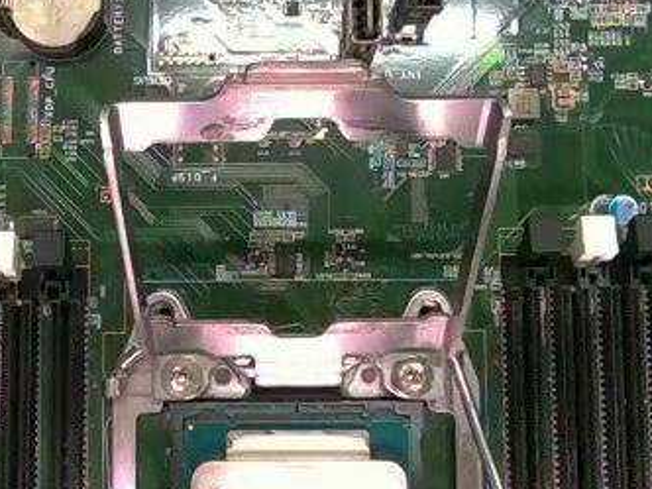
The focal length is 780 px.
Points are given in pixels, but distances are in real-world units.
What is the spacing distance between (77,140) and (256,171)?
0.128 feet

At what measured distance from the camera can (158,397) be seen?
156 mm

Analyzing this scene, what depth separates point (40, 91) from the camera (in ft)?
0.535

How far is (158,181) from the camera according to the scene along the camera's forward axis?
16.4cm

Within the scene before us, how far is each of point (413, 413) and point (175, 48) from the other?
92 millimetres

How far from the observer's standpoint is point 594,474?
16.4cm

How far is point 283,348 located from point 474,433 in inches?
1.68

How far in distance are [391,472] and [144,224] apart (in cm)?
7.1

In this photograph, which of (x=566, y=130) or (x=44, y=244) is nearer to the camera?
(x=44, y=244)

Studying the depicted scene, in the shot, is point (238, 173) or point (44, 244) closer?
point (44, 244)

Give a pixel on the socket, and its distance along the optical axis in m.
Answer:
(260, 413), 0.158 m

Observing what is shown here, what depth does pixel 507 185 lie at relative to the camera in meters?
0.169

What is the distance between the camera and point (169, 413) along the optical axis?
157 mm

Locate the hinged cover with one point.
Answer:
(309, 108)

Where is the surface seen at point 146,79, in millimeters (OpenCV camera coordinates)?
(-39, -36, 165)

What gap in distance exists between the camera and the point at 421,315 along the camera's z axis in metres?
0.166

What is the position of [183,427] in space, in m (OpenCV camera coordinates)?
(-0.029, 0.037, 0.156)

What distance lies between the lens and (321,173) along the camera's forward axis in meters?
0.167
